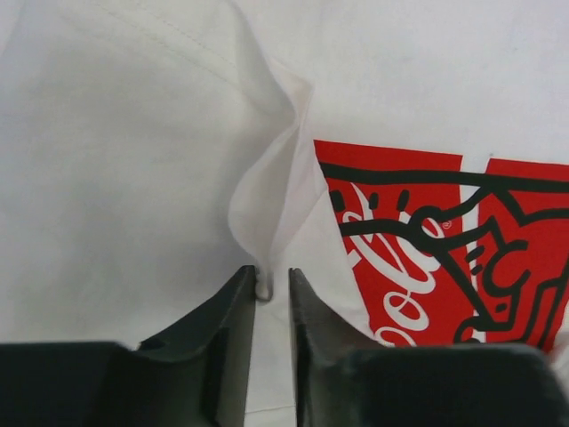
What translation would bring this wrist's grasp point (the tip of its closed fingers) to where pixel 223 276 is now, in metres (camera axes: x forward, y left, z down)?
(0.015, 0.023, 0.004)

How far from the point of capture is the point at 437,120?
0.173m

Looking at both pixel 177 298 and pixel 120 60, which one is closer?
pixel 120 60

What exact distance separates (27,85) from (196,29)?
0.210 feet

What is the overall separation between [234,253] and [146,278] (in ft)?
0.133

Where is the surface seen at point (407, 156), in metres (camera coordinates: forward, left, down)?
(0.173, -0.059, -0.030)

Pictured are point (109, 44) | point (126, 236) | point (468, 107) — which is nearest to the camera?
point (109, 44)

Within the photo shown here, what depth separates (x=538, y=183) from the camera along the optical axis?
0.667ft

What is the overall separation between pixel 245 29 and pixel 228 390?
0.128m

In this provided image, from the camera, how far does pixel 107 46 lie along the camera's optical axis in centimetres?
12.6

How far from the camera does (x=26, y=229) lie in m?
0.135

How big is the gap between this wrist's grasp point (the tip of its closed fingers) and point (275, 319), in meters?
0.042

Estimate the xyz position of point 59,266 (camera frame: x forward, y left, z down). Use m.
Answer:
(0.142, 0.096, 0.021)

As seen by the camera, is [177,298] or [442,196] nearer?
[177,298]

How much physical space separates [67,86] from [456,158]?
18.0 cm

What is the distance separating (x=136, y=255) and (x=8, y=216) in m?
0.049

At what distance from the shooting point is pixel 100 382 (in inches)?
1.22

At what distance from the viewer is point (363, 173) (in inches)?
6.63

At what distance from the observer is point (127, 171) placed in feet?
0.458

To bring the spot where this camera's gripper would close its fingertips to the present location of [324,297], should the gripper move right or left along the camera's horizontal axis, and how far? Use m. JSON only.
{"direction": "right", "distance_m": 0.026}

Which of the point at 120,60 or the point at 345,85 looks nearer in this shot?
the point at 120,60

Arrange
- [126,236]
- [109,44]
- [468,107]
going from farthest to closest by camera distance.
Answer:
[468,107]
[126,236]
[109,44]

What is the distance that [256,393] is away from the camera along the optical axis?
189 millimetres

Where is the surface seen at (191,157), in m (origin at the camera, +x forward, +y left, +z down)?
(0.144, 0.041, -0.024)

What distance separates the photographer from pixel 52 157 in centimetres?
13.1

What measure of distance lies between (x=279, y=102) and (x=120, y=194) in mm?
76

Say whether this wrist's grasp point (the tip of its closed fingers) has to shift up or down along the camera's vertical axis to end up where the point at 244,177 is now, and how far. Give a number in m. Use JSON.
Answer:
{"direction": "up", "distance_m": 0.041}
